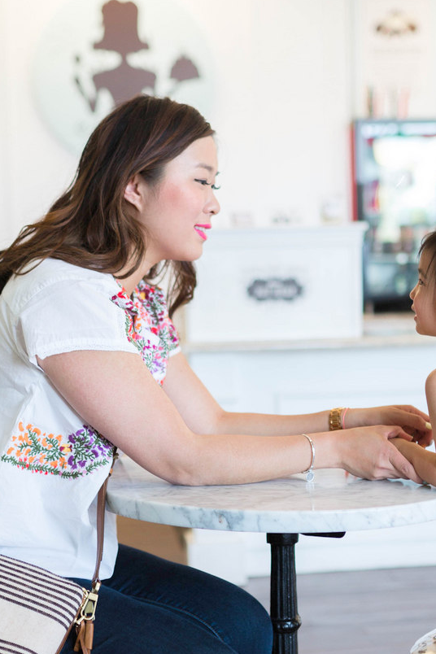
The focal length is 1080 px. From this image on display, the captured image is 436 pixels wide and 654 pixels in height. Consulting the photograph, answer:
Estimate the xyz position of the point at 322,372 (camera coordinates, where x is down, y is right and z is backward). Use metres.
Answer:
(0.17, 0.40, -4.13)

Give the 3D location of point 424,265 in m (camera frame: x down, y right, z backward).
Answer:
(-0.10, 0.34, -1.77)

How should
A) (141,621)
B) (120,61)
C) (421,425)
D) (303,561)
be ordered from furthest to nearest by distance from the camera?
1. (120,61)
2. (303,561)
3. (421,425)
4. (141,621)

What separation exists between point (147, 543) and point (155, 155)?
3.07 metres

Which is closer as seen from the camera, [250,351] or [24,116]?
[250,351]

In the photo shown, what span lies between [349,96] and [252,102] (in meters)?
1.02

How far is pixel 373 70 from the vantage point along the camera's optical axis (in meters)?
6.61

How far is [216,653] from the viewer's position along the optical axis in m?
1.49

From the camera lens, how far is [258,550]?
13.2ft

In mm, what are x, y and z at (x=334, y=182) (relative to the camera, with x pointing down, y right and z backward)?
(-792, 644, -5952)

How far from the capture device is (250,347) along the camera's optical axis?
13.1 feet

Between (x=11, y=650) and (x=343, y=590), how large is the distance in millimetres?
2570

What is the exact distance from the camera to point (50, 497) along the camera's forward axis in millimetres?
1559

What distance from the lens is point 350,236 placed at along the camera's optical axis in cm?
420

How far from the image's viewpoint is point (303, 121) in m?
5.85

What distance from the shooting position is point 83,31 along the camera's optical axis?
5638 mm

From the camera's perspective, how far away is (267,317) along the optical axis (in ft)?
13.7

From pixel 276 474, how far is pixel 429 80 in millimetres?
5499

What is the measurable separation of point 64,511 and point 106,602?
0.15 m

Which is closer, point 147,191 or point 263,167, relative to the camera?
point 147,191

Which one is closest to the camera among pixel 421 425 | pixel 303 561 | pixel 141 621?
pixel 141 621

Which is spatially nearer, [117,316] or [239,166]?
[117,316]

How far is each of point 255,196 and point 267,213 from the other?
111mm
